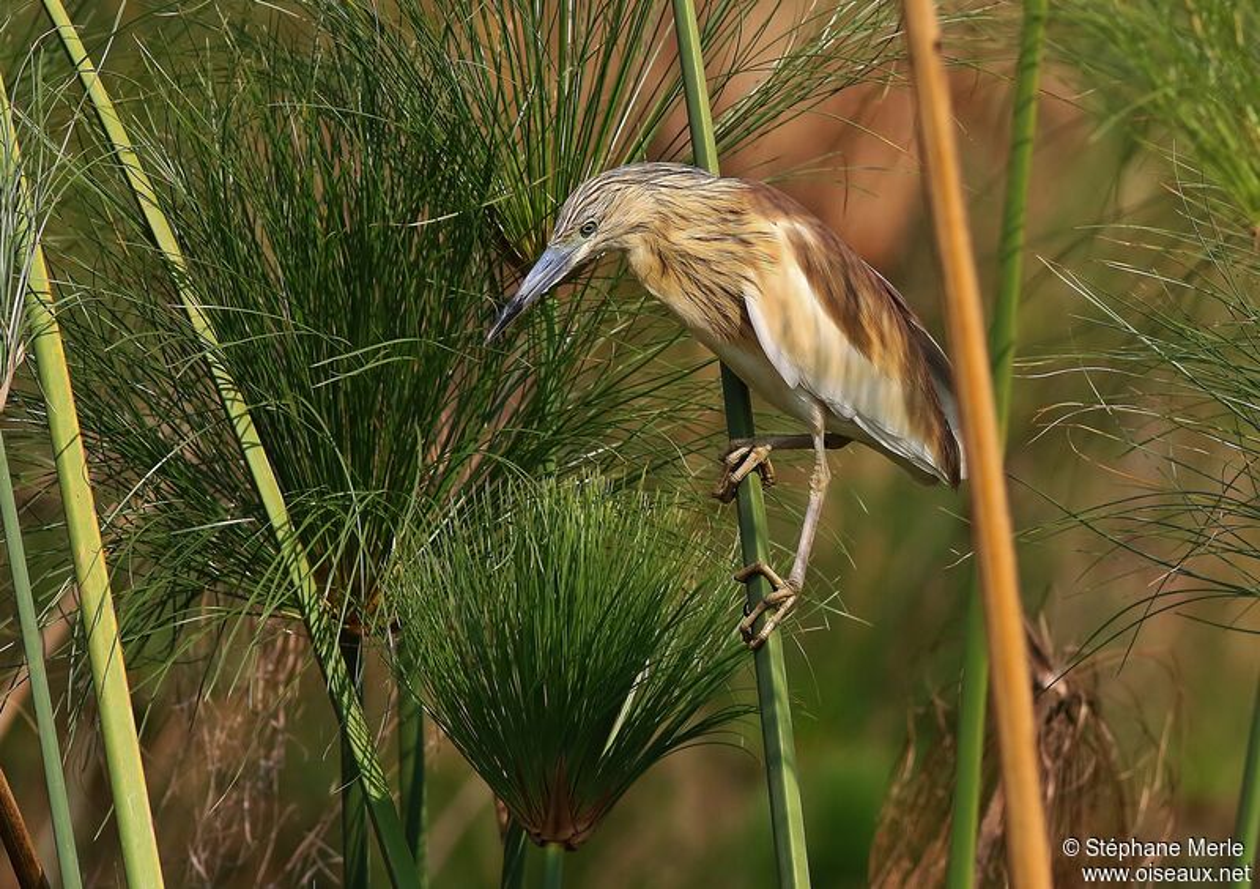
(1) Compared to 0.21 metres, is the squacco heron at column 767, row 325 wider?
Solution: No.
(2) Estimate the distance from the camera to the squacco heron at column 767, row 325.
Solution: Somewhere near 1.25 metres.
